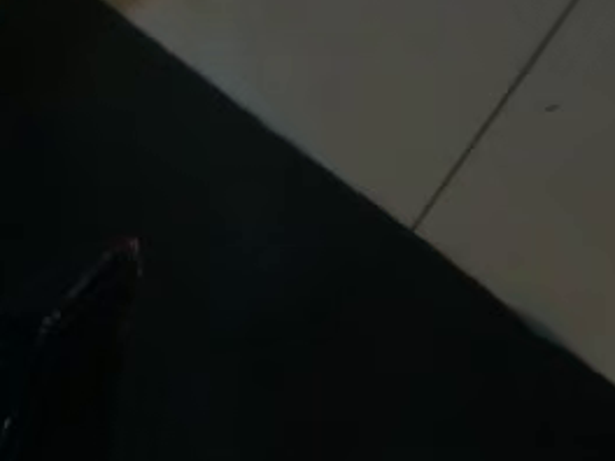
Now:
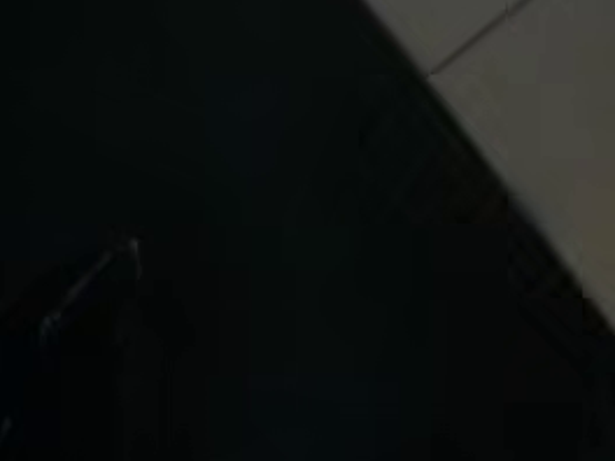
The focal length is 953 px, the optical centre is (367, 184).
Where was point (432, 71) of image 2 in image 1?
[414, 224]
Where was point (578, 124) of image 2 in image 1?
[568, 236]
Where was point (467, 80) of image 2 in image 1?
[446, 223]
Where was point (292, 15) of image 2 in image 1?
[283, 210]
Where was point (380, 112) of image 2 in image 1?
[388, 274]
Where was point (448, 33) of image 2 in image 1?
[425, 187]
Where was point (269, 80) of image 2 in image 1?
[282, 273]
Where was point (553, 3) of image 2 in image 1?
[509, 133]
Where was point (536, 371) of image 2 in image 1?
out of view
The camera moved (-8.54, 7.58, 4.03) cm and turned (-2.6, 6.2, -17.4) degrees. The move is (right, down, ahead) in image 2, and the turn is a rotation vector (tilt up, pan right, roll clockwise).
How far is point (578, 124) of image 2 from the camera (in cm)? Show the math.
Match in image 1: (568, 236)
Lens distortion: small
Corrected for the turn = (568, 236) rotated by (2.6, -6.2, 17.4) degrees = (446, 234)
Parallax in x = 446 - 578 = -132 px
Pixels from centre = 446 - 367 = 79 px
Depth = (focal length · move right - pixels from centre · move ahead) / parallax = (953 · (-8.54) - 79 · 4.03) / (-132) = (-8138.62 - 318.37) / (-132) = -8456.99 / (-132) = 64.1 cm
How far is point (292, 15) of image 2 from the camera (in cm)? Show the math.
Match in image 1: (283, 210)
Lens distortion: small
Corrected for the turn = (283, 210) rotated by (2.6, -6.2, 17.4) degrees = (182, 125)
Parallax in x = 182 - 292 = -110 px
Pixels from centre = 182 - 367 = -185 px
Depth = (focal length · move right - pixels from centre · move ahead) / parallax = (953 · (-8.54) - (-185) · 4.03) / (-110) = (-8138.62 - (-745.55)) / (-110) = -7393.07 / (-110) = 67.2 cm
